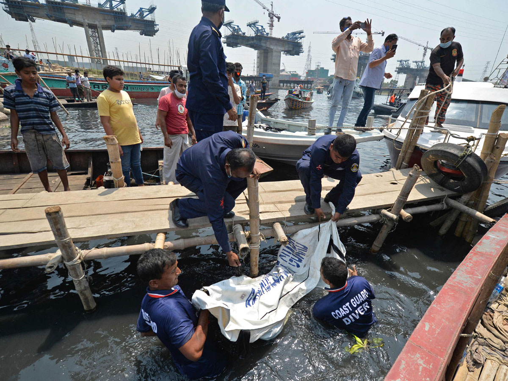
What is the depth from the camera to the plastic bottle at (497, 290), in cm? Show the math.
Opposite edges: (505, 277), (489, 302)
True span across the line of sight ≈ 34.5 cm
Span in the image = √((505 - 489)² + (302 - 277)²) = 30 px
Focal length ≈ 250 px
Distance = focal length · true span / span in the image = 250 · 34.5 / 30 = 287.5 cm
